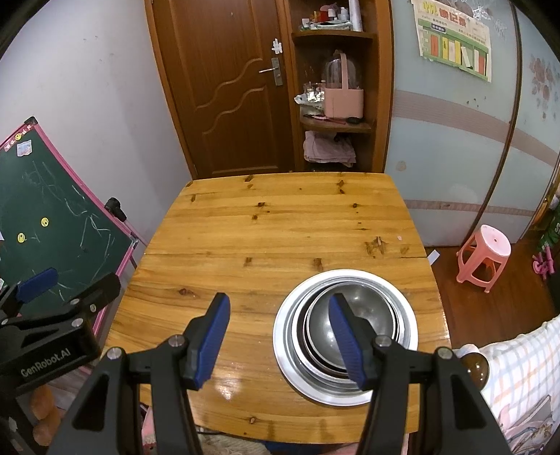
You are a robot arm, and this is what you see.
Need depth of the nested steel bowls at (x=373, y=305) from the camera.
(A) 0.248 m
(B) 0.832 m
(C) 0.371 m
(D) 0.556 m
A
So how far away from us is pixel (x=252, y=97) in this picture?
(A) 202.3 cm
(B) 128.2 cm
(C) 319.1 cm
B
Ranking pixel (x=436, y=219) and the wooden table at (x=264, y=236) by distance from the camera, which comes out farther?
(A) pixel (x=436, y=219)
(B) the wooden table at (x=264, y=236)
A
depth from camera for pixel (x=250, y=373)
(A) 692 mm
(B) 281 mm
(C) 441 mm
B
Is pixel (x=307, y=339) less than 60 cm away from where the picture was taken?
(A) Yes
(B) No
A
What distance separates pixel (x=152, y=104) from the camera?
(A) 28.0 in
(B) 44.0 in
B
